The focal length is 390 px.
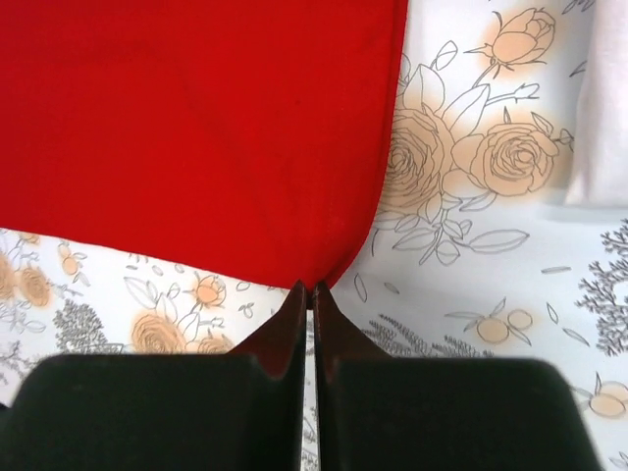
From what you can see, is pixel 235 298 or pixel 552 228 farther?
pixel 235 298

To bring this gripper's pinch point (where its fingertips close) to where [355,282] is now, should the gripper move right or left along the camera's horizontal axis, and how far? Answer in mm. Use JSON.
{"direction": "right", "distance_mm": 20}

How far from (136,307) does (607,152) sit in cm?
22.9

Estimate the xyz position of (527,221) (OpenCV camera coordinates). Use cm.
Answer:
(7.8, -0.7, 14.0)

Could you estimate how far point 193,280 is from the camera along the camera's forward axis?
0.204 m

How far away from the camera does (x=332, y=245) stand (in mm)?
166

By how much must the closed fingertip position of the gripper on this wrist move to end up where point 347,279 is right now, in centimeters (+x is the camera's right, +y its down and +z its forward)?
(1.6, -0.2, 2.2)

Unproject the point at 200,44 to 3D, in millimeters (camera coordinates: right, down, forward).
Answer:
(-49, -85, 166)

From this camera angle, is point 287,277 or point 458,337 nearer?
point 458,337

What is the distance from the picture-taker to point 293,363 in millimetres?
75

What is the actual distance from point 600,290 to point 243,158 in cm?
14.9

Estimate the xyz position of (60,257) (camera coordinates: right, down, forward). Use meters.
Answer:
(-0.160, 0.011, 0.240)

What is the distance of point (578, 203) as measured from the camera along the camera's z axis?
119mm

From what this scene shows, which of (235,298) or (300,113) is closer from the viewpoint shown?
(300,113)

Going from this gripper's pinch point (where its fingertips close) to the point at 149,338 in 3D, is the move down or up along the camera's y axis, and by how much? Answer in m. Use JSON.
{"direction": "down", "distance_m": 0.039}

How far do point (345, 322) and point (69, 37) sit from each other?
0.203m

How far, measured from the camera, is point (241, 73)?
0.162 m

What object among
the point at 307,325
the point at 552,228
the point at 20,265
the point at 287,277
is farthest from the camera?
the point at 20,265

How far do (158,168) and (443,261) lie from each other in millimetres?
142

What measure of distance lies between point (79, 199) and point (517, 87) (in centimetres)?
22.3

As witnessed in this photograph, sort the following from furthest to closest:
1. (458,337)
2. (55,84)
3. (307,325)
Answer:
1. (55,84)
2. (458,337)
3. (307,325)

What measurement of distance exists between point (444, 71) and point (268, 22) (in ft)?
0.237

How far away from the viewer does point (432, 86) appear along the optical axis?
142 millimetres

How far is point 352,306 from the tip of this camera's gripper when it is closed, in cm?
3.2

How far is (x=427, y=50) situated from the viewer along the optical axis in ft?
0.459

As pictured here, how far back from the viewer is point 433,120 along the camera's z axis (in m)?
0.144

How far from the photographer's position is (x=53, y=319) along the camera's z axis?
0.840ft
